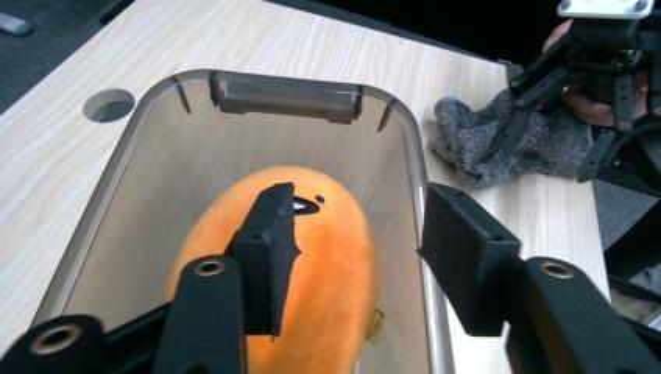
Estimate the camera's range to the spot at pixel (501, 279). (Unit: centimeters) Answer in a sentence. The photo places the spot at pixel (501, 279) at a depth of 7.4 cm.
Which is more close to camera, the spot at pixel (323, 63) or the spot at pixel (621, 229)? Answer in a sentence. Of the two, the spot at pixel (323, 63) and the spot at pixel (621, 229), the one nearest the camera is the spot at pixel (323, 63).
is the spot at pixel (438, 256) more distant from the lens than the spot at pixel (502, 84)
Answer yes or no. no
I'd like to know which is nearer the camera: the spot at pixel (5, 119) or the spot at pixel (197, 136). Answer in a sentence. For the spot at pixel (5, 119) versus the spot at pixel (197, 136), closer to the camera is the spot at pixel (197, 136).
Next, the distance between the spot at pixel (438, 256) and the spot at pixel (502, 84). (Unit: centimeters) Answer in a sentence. A straight line from the spot at pixel (438, 256) to the spot at pixel (502, 84) would be 42.2 cm long.
